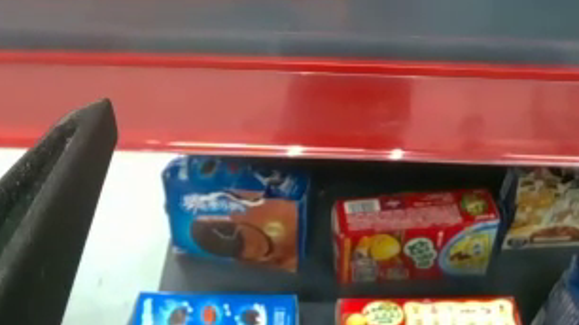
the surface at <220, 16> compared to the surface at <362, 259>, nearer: the surface at <220, 16>
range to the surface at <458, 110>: 23.5 cm
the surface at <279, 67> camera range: 23.3 cm
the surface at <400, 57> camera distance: 24.2 cm
